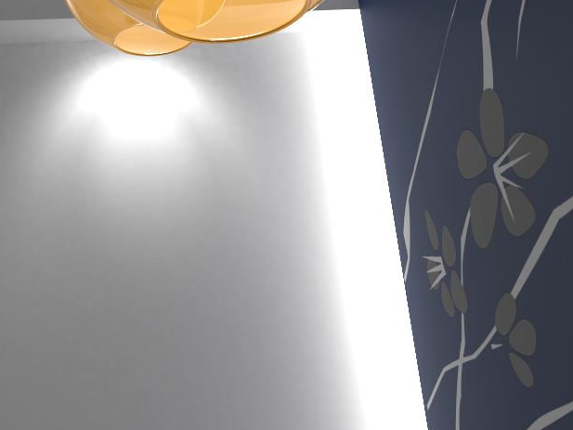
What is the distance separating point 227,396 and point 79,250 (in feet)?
3.83

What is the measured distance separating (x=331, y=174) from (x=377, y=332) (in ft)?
3.29

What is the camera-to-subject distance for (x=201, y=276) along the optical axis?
187 inches

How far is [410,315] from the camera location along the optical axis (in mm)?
4620

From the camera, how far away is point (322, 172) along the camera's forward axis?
5.03 m

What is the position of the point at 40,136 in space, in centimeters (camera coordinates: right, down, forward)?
(-139, -44, 472)

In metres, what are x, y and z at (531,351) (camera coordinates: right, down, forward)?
(1.01, 0.56, 3.33)

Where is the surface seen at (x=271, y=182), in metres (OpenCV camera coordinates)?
(-0.09, -0.19, 4.95)

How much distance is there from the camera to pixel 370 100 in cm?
520

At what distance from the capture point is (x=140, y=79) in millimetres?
4918

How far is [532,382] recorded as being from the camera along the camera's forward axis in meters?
3.35

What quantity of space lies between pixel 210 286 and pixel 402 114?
4.77 feet

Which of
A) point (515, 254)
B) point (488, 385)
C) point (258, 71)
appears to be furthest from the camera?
point (258, 71)

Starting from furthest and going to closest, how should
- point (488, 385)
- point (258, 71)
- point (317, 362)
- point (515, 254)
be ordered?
point (258, 71) → point (317, 362) → point (488, 385) → point (515, 254)

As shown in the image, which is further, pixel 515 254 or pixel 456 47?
pixel 456 47

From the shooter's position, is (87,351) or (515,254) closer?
(515,254)

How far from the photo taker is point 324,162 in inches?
199

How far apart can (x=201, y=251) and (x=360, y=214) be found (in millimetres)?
1000

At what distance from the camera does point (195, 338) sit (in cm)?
466

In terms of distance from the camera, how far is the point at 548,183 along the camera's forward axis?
3.11 meters

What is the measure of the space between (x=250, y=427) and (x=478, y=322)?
5.07 ft

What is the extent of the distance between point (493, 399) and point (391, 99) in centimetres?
177

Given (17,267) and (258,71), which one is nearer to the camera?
(17,267)
